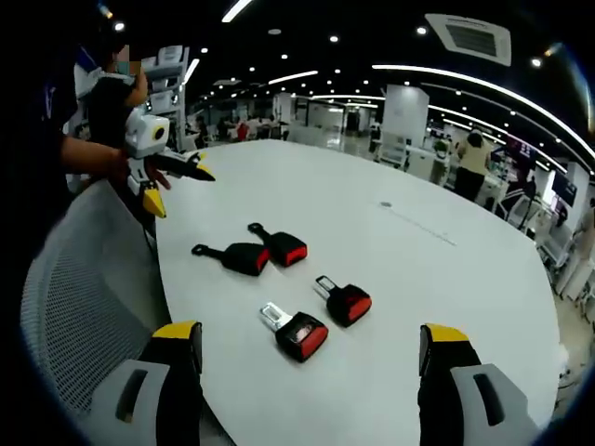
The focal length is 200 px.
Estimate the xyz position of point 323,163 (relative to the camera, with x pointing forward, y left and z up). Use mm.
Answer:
(1013, -103, 357)

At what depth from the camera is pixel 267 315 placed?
253mm

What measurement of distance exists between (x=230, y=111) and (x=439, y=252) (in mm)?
7109

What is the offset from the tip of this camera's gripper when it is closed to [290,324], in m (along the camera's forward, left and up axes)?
(0.093, 0.020, -0.053)

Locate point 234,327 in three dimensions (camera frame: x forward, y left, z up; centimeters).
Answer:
(23.1, 9.3, -13.2)

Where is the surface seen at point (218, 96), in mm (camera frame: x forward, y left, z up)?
(5047, 2844, 4476)

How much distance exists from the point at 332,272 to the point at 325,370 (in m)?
0.173

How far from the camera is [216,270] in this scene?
316 mm

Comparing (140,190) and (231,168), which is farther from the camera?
(231,168)

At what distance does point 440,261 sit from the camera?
1.207ft

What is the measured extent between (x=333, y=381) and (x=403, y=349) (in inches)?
4.22

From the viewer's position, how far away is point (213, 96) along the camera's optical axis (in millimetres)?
4946

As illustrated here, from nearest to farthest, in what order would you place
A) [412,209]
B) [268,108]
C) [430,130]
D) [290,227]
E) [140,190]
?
[140,190]
[290,227]
[412,209]
[430,130]
[268,108]

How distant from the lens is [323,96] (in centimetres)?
541.1

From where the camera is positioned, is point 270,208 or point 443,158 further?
point 443,158

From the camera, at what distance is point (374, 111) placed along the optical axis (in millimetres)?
4872

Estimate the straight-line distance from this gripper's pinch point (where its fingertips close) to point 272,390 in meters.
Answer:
0.129

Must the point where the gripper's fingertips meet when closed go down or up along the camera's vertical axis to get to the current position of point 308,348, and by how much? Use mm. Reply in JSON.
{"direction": "down", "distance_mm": 74}

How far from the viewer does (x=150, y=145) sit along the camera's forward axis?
23.5 centimetres

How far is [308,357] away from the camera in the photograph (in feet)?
0.653

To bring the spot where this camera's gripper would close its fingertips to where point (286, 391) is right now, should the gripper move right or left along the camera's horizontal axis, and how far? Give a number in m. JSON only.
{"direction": "left", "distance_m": 0.023}

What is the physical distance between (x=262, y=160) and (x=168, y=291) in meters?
0.881

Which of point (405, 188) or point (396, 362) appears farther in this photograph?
point (405, 188)

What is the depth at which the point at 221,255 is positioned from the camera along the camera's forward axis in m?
0.336

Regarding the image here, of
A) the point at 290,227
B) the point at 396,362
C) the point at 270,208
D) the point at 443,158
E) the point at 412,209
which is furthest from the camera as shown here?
the point at 443,158

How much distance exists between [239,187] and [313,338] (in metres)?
0.575

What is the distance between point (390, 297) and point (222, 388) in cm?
27.7
